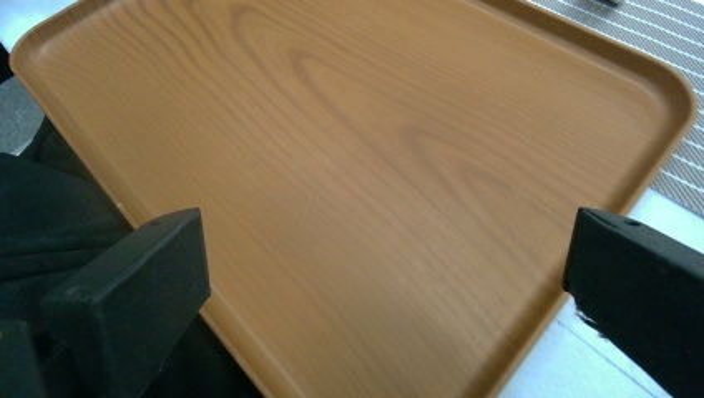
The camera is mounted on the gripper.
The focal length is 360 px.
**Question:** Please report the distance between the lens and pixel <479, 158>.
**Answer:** 19.7 centimeters

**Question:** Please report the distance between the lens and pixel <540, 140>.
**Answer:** 19.9 centimeters

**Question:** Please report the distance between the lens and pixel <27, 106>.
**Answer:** 108.4 centimeters

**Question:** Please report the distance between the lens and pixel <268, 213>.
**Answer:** 19.4 centimeters

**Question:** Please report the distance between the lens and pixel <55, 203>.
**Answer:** 23.2 centimeters

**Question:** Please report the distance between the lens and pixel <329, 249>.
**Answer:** 18.2 centimeters

